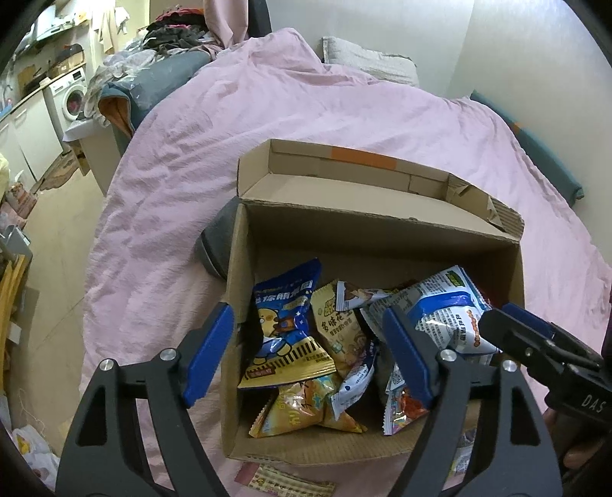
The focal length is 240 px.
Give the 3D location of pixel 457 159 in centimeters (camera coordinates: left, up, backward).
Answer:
(-41.7, 24.1, -52.8)

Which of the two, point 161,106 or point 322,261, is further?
point 161,106

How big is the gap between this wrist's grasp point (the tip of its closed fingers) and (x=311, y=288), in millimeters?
51

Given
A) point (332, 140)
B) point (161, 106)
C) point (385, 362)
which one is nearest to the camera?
point (385, 362)

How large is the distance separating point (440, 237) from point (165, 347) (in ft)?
0.98

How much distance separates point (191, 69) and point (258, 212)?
1.730 ft

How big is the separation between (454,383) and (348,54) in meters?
1.49

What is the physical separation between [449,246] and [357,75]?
95.8cm

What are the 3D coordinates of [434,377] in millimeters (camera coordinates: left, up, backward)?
(-44, -46, -64)

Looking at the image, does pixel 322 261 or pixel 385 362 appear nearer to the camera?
pixel 385 362

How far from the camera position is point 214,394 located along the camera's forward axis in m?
0.19

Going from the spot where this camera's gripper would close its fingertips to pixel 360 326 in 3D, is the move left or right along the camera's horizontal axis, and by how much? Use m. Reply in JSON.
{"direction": "right", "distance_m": 0.052}

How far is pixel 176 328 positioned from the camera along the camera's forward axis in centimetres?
22.3

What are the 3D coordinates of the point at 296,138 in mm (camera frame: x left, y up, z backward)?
(23, 220, -452)

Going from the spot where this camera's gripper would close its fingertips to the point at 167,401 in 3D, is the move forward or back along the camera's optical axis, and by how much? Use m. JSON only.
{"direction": "back", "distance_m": 0.083}

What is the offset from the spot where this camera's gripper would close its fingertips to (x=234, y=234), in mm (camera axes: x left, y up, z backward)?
(46, 42, -15)

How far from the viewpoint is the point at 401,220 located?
0.16m

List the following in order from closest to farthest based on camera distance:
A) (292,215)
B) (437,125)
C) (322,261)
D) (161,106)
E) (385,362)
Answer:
(292,215) < (385,362) < (322,261) < (161,106) < (437,125)

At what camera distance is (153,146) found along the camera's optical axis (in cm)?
28.6

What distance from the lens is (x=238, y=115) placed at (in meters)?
0.43

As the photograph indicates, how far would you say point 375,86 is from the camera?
74.4 cm

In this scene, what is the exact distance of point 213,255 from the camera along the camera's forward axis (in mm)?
261

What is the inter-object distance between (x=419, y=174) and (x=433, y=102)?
2.515 ft

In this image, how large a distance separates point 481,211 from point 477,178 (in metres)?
0.35

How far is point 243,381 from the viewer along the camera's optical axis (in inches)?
6.15

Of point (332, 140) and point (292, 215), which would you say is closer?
point (292, 215)

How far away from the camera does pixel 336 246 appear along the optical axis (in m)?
0.23
